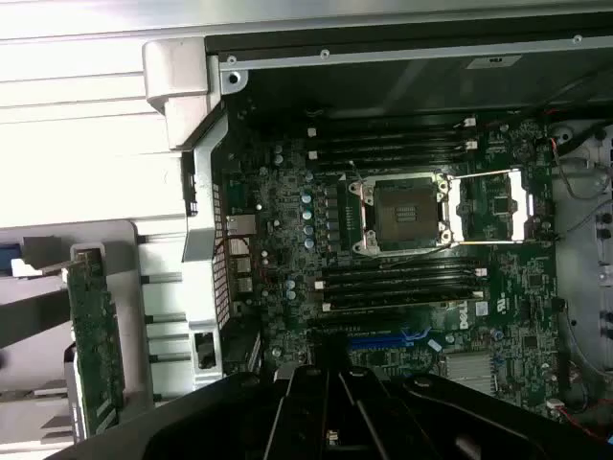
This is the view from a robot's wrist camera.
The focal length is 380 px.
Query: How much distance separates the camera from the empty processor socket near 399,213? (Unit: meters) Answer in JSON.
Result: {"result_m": 0.350}
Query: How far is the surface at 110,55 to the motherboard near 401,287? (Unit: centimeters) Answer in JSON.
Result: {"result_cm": 35.6}
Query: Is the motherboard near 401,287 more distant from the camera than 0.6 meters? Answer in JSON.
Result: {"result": false}
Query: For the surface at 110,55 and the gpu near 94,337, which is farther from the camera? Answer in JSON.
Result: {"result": "surface at 110,55"}
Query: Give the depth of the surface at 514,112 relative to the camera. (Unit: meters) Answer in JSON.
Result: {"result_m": 0.351}
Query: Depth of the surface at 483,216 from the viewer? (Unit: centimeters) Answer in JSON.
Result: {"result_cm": 35.3}
